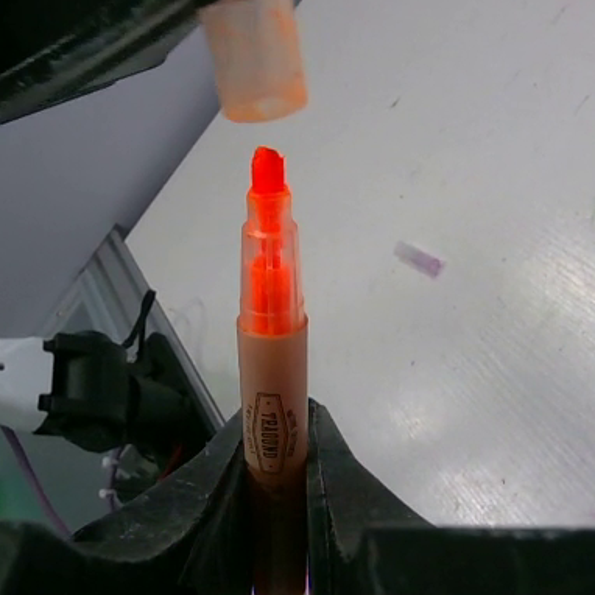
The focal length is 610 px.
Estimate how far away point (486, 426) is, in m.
0.41
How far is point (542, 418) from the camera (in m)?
0.39
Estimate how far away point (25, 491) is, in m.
0.73
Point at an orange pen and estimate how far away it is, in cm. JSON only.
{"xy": [273, 316], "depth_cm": 8.9}
